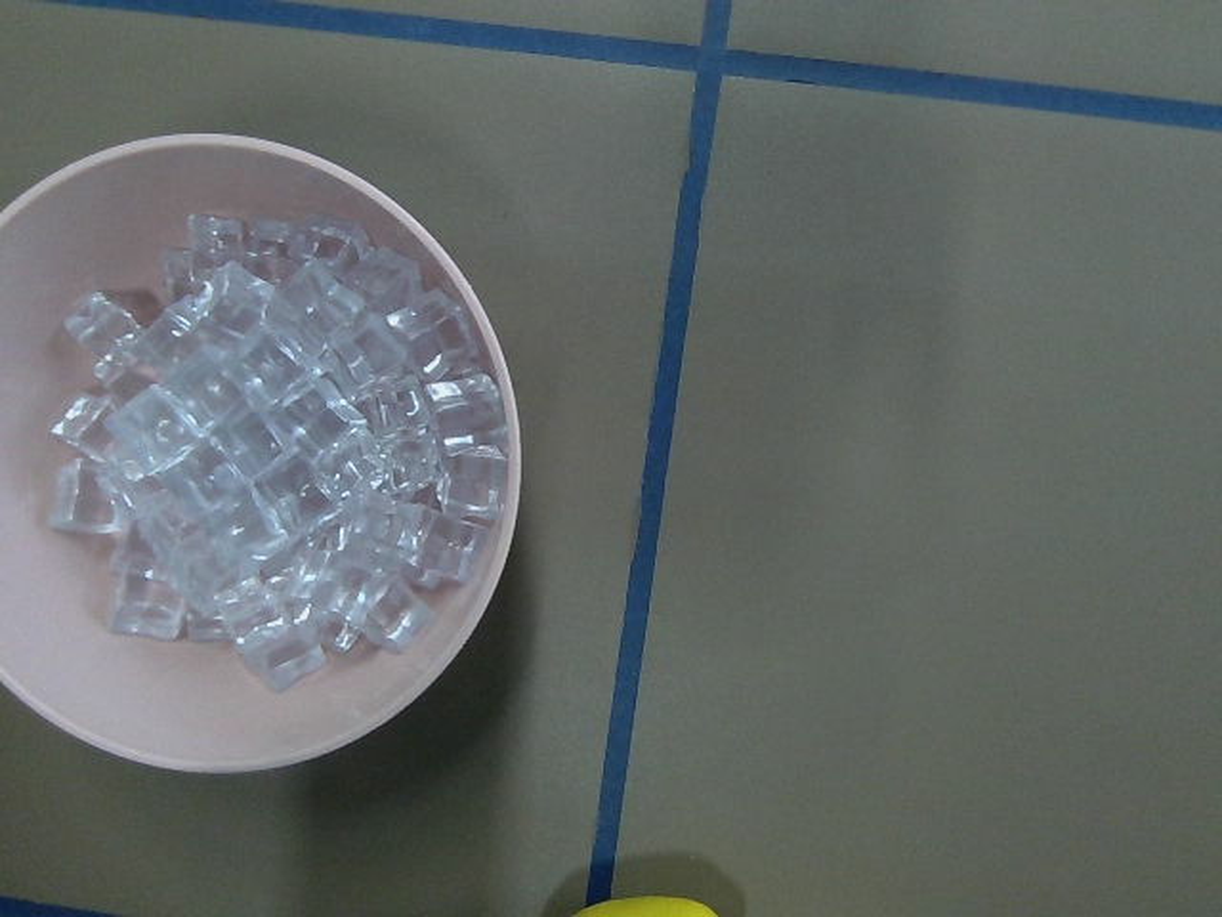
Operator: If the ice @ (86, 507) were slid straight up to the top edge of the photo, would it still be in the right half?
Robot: No.
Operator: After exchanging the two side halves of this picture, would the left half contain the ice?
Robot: No.
